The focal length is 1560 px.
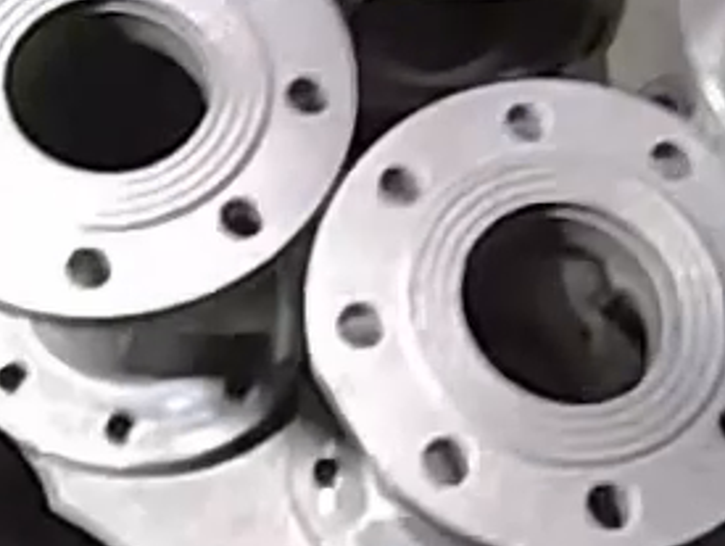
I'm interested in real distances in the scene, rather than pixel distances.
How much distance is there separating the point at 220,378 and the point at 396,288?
0.718 ft

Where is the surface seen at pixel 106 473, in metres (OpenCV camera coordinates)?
(-0.128, 0.099, 0.791)

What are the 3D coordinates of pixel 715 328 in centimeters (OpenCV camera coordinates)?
(13.8, 2.1, 61.0)

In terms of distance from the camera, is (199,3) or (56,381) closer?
(199,3)

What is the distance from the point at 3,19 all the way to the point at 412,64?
288 mm

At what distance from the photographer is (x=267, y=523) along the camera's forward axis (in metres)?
0.782

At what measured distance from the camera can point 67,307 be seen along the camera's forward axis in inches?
23.31

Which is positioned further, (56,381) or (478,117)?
(56,381)

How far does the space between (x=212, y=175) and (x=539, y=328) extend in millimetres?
215

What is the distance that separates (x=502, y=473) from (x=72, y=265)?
0.594 ft

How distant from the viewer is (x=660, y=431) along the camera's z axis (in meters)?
0.596

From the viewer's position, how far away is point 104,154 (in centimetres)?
65.7

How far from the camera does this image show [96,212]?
24.02 inches

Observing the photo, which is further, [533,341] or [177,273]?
[533,341]

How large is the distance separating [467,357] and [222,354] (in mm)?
232

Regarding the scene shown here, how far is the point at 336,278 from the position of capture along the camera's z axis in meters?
0.606

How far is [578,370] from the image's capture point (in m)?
0.777

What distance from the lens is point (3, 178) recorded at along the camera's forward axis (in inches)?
24.04

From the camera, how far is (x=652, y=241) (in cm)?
61.2

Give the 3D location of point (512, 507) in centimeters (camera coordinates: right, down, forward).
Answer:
(5.5, 8.5, 57.5)

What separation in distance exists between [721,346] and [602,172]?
0.279ft
